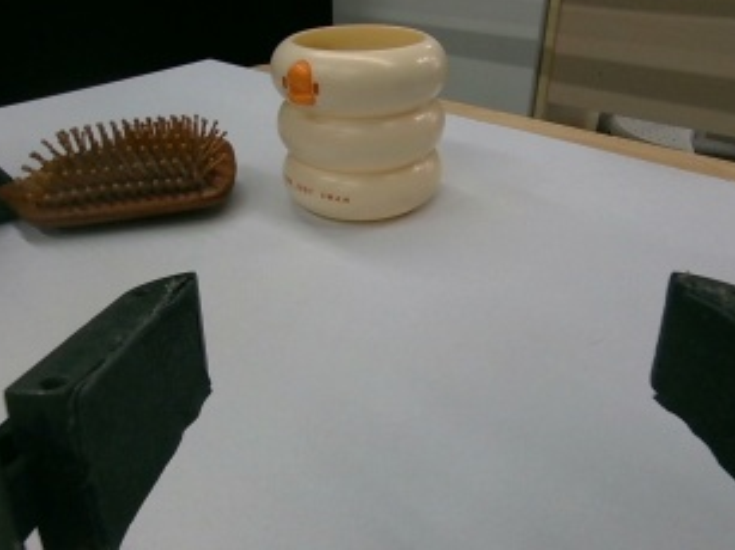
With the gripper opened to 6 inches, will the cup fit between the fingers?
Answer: Yes.
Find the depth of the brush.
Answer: 13 inches or so.
